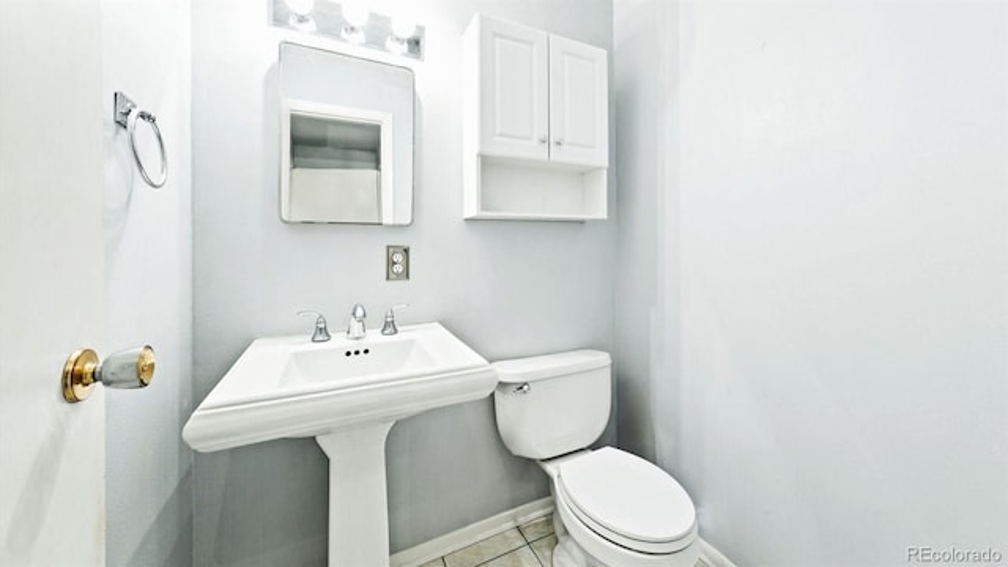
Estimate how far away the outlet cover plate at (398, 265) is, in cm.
133.4
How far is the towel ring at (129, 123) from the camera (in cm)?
74.9
